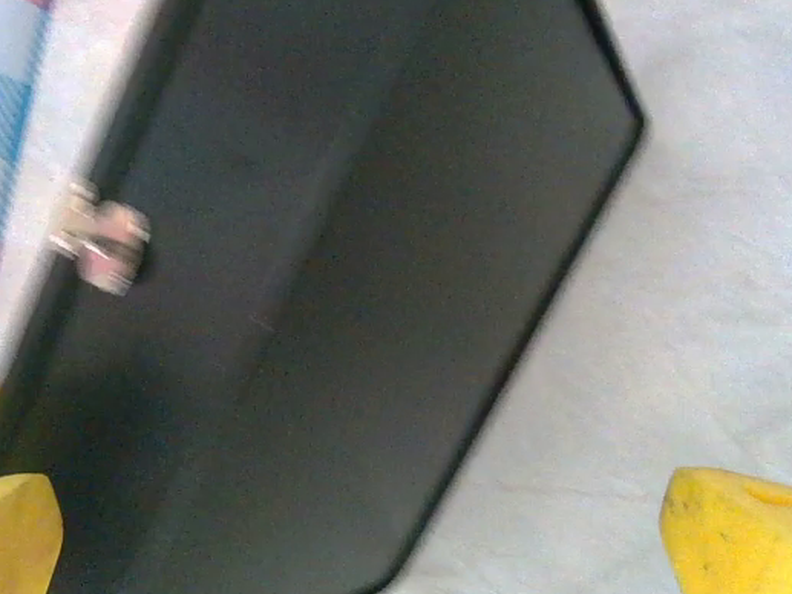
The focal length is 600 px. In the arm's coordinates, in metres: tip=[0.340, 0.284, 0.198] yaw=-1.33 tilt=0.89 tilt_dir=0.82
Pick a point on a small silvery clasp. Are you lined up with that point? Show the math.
Small silvery clasp: pixel (98, 241)
Where the gripper would land if it went straight down: (616, 455)
Gap right in the picture ≈ -0.085 m
Gap up in the picture ≈ 0.061 m
Picture right, in the arm's axes = (cos(yaw), sin(yaw)) = (cos(-1.33), sin(-1.33)) = (0.238, -0.971)
Picture up, in the arm's axes = (-sin(yaw), cos(yaw)) = (0.971, 0.238)
Move = gap right · picture right + gap up · picture up = -0.085 · (0.238, -0.971) + 0.061 · (0.971, 0.238) = (0.039, 0.097) m
New position = tip + move = (0.340, 0.284) + (0.039, 0.097) = (0.379, 0.381) m
Distance to move = √(0.039² + 0.097²) = 0.105 m
Lined up (within 0.02 m)? 0.105 ≥ 0.02, so no
